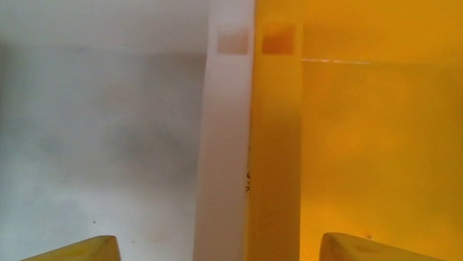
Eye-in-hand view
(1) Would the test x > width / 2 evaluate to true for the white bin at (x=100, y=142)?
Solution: no
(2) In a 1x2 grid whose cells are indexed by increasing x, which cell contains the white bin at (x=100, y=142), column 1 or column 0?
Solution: column 0
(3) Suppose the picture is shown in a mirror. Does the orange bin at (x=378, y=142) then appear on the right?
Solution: no
